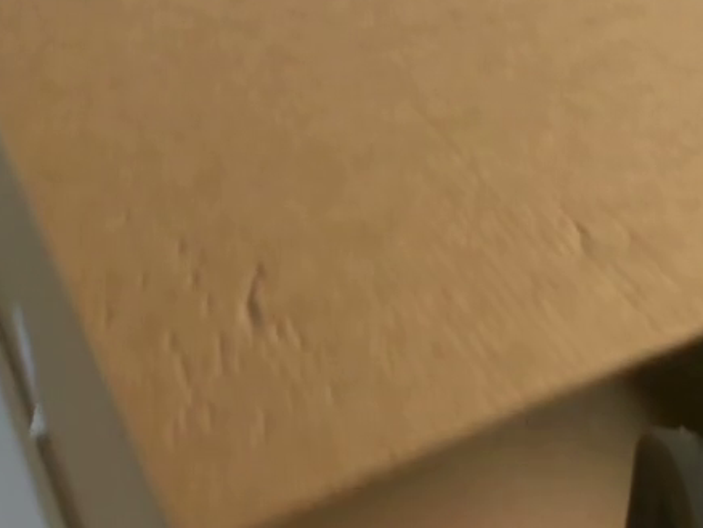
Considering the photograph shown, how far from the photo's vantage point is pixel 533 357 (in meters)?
0.23

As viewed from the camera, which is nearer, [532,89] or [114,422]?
[114,422]

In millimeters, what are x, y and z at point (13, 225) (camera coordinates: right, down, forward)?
(-97, -11, 280)

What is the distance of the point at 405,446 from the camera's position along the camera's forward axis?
0.21 metres

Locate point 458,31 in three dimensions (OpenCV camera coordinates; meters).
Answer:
(0.034, -0.074, 0.314)

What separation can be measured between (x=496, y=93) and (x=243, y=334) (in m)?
0.12

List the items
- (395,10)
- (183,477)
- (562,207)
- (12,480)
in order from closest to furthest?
(183,477)
(562,207)
(395,10)
(12,480)

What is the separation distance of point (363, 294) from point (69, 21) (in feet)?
0.42

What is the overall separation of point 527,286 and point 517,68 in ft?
0.29

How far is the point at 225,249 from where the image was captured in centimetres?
23.9

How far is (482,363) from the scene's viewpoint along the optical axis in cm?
22.7

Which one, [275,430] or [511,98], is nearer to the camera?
[275,430]

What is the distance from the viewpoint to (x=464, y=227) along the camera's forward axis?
256mm

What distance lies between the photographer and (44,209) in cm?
24.0

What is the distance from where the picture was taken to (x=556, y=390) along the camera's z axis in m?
0.23

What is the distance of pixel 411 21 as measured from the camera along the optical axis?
0.32 metres

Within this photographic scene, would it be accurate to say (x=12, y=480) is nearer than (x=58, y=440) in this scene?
No

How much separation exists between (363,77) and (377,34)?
0.02 meters

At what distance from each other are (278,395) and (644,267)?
0.348ft

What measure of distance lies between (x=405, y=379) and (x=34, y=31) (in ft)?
0.51

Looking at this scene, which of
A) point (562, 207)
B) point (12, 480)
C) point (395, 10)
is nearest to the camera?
point (562, 207)

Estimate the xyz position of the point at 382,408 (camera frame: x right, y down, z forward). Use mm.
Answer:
(7, 32, 215)

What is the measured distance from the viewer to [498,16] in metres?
0.32
